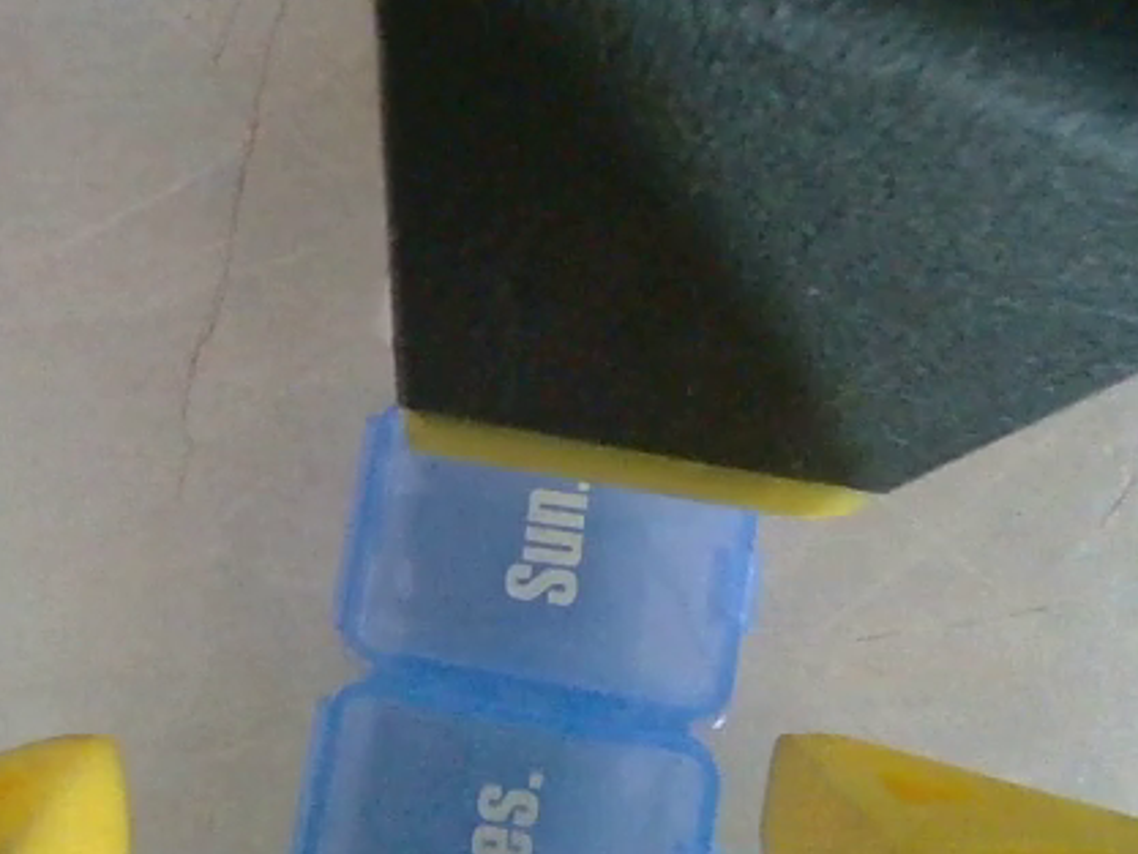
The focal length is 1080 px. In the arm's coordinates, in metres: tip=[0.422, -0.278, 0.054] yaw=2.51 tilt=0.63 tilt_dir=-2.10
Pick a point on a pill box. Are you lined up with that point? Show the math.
Pill box: at (547, 579)
Going straight down, the gripper lands at: (453, 773)
Error right in the image ≈ 0.009 m
Error up in the image ≈ 0.018 m
Image right, in the arm's axes = (cos(yaw), sin(yaw)) = (cos(2.51), sin(2.51)) = (-0.807, 0.590)
Image up, in the arm's axes = (-sin(yaw), cos(yaw)) = (-0.590, -0.807)
Move = error right × image right + error up × image up = 0.009 × (-0.807, 0.590) + 0.018 × (-0.590, -0.807) = (-0.018, -0.009) m
New position = tip + move = (0.422, -0.278) + (-0.018, -0.009) = (0.404, -0.287) m
Distance to move = √((-0.018)² + (-0.009)²) = 0.02012 m
Lined up (within 0.02 m)? 0.02012 ≥ 0.02, so no
